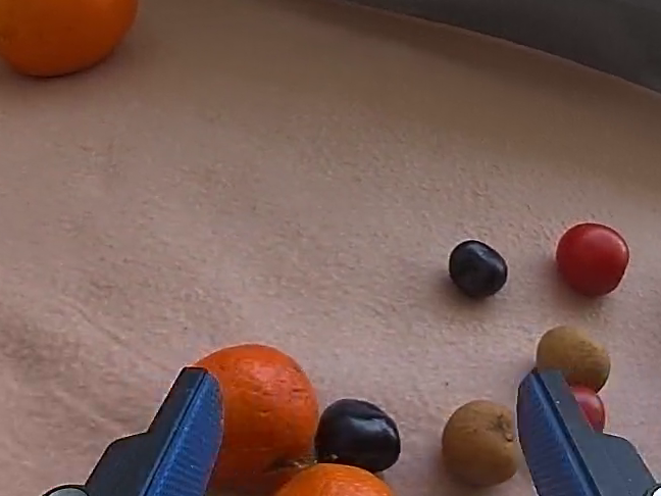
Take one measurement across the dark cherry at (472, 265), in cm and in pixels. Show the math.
Real size: about 2.4 cm
Edges: (455, 247), (498, 291)
Size in pixels = sqrt((498 - 455)^2 + (291 - 247)^2) = 62 px
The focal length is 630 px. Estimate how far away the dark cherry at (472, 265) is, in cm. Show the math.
Depth = focal length * real size / size in pixels = 630 * 2.4 / 62 = 24.4 cm
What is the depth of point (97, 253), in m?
0.204
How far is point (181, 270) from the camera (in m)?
0.212
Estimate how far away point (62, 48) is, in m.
0.253
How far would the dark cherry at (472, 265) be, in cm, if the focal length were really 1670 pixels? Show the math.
Depth = focal length * real size / size in pixels = 1670 * 2.4 / 62 = 64.6 cm
